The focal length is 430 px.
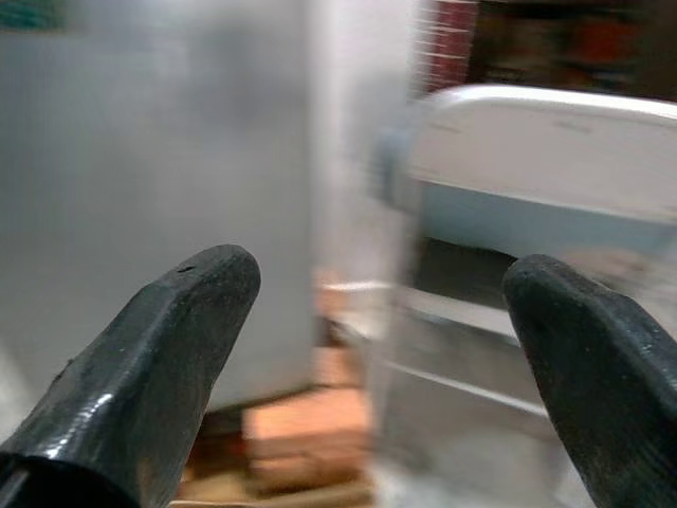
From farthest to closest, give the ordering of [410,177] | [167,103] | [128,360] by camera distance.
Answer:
[410,177]
[167,103]
[128,360]

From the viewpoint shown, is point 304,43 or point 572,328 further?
point 304,43

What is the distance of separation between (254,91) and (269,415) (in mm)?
568

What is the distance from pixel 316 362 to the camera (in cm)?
77.6

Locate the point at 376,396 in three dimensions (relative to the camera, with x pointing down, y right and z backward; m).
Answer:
(0.311, 0.081, -0.889)

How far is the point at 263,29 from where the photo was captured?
0.46m

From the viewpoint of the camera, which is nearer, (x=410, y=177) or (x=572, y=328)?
(x=572, y=328)

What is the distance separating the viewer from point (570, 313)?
77 mm

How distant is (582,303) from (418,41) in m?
0.94

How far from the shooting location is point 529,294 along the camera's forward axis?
0.09m

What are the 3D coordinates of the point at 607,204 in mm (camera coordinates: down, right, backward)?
(-58, 377, -593)

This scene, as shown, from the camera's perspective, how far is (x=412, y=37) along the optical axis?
88.6 cm

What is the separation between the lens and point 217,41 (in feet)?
1.47

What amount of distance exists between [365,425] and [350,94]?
2.184 ft

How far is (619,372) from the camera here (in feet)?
0.21

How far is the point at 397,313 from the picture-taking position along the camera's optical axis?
84.2 cm

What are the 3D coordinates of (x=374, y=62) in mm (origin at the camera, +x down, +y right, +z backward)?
(-384, 79, -897)

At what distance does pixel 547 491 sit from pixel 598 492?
3.081 feet

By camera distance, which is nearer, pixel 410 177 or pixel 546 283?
pixel 546 283

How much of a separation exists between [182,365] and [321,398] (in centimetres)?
77.9

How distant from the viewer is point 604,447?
0.07 meters

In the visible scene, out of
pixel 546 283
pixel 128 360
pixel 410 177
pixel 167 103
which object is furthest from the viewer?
pixel 410 177

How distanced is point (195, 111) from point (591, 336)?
48.1 centimetres
